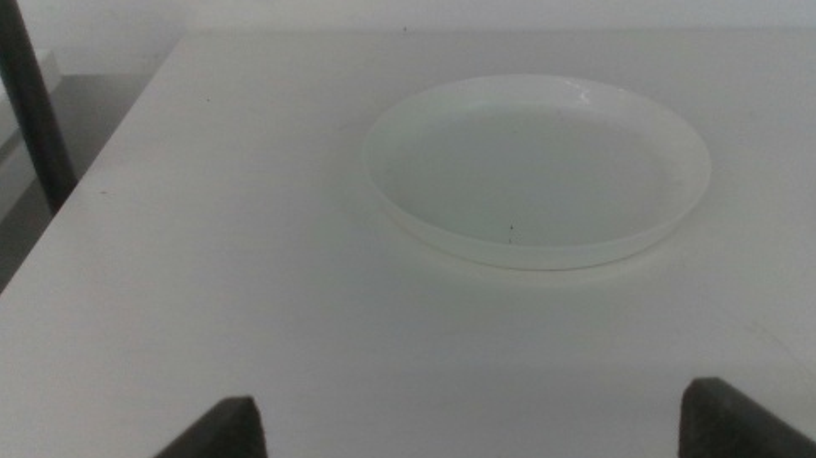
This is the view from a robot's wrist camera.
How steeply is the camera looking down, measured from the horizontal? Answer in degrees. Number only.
34
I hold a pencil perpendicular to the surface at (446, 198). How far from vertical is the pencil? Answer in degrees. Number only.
1
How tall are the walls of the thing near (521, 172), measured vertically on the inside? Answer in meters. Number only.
0.015
